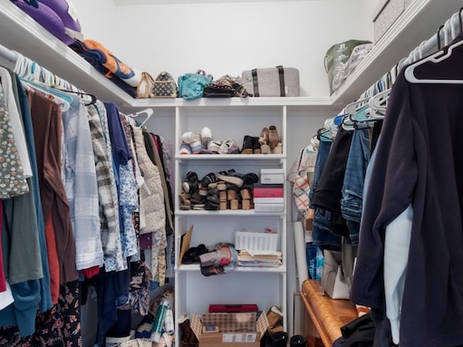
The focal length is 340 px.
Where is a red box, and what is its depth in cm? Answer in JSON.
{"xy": [232, 307], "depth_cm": 228.5}
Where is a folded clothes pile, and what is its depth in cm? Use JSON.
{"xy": [108, 64], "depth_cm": 177.2}
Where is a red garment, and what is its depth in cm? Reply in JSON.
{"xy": [53, 179], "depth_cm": 114.5}
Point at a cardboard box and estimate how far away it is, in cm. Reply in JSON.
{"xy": [229, 344], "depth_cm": 187.0}
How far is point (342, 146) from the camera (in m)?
1.435
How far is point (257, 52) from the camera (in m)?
2.373
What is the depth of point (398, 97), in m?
0.969
